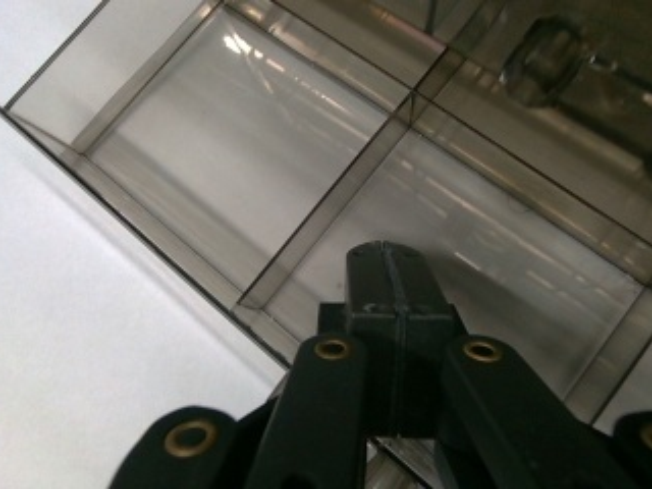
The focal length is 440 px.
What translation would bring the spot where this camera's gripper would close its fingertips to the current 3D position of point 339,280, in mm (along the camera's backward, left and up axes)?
(-4, 8, -3)

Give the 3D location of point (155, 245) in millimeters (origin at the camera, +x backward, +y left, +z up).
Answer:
(-123, 47, 0)

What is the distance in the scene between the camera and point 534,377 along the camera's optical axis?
5.9 cm

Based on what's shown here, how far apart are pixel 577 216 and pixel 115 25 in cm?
15.1

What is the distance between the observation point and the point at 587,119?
6.6cm

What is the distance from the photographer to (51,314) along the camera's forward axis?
4.82 inches

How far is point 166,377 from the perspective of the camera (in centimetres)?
11.4

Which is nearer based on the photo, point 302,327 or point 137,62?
point 302,327

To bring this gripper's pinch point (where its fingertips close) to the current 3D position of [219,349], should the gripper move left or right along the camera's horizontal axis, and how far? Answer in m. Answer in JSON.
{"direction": "left", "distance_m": 0.039}

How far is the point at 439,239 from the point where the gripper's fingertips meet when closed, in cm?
2.0

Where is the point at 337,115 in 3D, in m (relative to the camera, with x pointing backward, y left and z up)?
(-0.127, -0.003, 0.037)

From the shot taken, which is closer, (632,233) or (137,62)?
(632,233)

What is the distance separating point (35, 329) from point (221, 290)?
5.3 cm

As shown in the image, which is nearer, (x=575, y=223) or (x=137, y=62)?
(x=575, y=223)

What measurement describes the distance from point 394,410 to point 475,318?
0.045m

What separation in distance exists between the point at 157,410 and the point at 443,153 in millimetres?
100

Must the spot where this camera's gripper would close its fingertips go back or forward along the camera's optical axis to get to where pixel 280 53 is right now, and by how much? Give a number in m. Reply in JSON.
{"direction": "forward", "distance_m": 0.022}

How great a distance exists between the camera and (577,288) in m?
0.108

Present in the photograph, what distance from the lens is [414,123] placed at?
123 millimetres

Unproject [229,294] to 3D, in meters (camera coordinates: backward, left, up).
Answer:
(-0.118, 0.026, -0.013)

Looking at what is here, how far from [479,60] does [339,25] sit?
0.064m

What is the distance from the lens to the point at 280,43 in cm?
13.5

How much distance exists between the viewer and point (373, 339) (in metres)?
0.072

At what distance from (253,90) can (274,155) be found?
2.2 centimetres

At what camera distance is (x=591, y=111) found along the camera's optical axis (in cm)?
6.5
